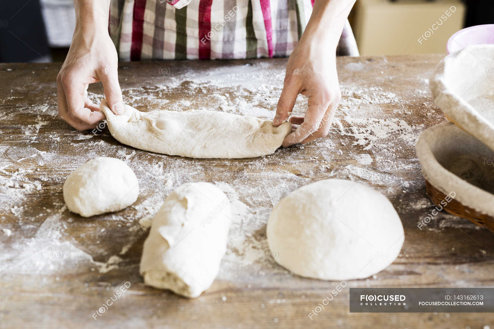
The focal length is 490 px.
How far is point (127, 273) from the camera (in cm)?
58.9
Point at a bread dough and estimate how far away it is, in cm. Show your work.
Location: (196, 132)
Edge pixels: (108, 125), (283, 138)
Size in pixels = √((283 − 108)² + (138 − 125)²) = 175 px
Physical size ≈ 26.7 cm
Depth = focal length × physical size ÷ size in pixels = 490 × 26.7 ÷ 175 = 74.8 cm
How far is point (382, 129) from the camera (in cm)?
79.5
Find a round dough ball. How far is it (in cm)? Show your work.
Location: (334, 231)
Edge pixels: (266, 229), (403, 233)
Size in pixels = √((403 − 266)² + (233 − 229)²) = 137 px
Physical size ≈ 16.4 cm
Depth = focal length × physical size ÷ size in pixels = 490 × 16.4 ÷ 137 = 58.7 cm
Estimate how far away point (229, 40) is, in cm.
93.4
